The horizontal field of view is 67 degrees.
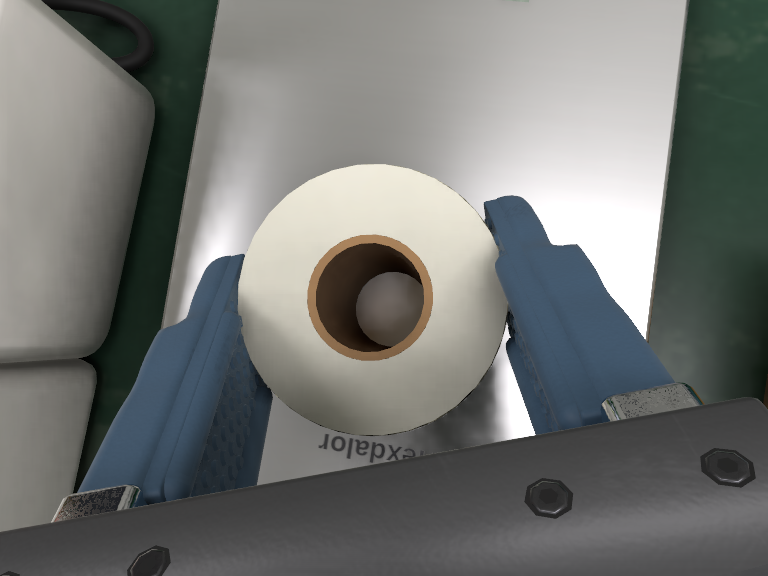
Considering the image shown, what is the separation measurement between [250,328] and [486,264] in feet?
0.184

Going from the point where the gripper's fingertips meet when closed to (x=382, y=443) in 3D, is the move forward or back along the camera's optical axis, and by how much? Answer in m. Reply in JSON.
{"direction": "forward", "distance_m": 0.044}

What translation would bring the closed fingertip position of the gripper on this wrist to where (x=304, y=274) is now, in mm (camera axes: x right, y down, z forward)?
(-16, 1, -20)

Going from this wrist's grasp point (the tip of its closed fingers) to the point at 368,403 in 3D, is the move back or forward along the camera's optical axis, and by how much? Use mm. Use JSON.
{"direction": "back", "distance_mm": 24}

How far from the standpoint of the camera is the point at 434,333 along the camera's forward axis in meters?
0.129

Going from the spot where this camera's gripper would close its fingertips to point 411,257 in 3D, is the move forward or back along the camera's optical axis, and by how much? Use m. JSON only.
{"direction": "back", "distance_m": 0.022}

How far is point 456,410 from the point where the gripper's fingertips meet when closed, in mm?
68

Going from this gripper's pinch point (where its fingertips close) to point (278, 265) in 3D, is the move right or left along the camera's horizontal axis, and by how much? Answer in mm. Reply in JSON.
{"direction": "left", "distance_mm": 22}

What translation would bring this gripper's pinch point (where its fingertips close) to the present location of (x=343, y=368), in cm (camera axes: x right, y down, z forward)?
(-0.6, 2.2, -2.3)

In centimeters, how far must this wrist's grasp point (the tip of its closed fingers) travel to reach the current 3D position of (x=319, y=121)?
8.2

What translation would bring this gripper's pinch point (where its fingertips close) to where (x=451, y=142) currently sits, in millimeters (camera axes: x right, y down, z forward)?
(27, -47, 50)

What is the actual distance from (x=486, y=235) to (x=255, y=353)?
59 millimetres

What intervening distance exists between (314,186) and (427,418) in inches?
2.33

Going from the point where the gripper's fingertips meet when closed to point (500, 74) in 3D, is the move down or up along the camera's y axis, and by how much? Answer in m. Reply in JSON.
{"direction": "up", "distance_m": 0.071}

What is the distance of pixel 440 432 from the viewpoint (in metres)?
0.196

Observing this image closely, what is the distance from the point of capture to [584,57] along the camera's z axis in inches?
7.94

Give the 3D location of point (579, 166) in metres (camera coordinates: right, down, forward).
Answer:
(0.067, -0.042, 0.199)

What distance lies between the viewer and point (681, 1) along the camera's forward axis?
0.200 m

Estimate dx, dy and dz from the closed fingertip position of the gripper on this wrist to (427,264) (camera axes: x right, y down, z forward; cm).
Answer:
(1.3, -0.1, -2.3)

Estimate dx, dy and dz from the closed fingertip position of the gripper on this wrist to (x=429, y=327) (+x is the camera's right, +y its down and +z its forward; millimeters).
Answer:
(13, 13, -24)
